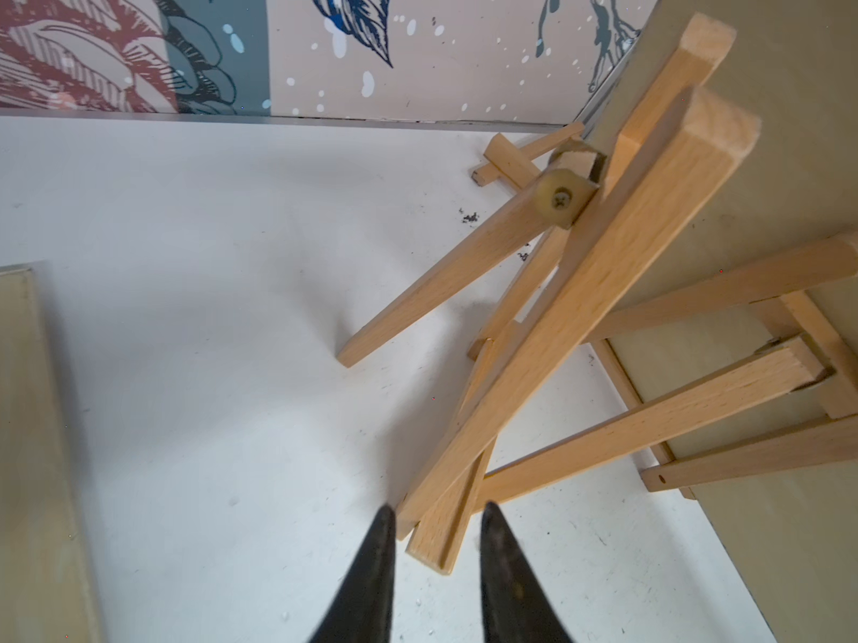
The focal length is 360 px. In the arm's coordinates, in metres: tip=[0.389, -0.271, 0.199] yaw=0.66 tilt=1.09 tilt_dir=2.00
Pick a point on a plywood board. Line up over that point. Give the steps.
Plywood board: pixel (8, 588)
Going straight down, the gripper lands at: (323, 546)
Error right in the image: about -0.143 m
Error up in the image: about -0.017 m
Image right, in the arm's axes = (cos(yaw), sin(yaw)) = (cos(0.66), sin(0.66)) = (0.790, 0.613)
Image up, in the arm's axes = (-sin(yaw), cos(yaw)) = (-0.613, 0.790)
Move = error right * image right + error up * image up = -0.143 * (0.790, 0.613) + (-0.017) * (-0.613, 0.790) = (-0.103, -0.101) m
Goal = tip + move = (0.389, -0.271) + (-0.103, -0.101) = (0.286, -0.372) m
Distance to move = sqrt((-0.103)^2 + (-0.101)^2) = 0.144 m
Already lined up (within 0.02 m)? 0.144 >= 0.02, so no
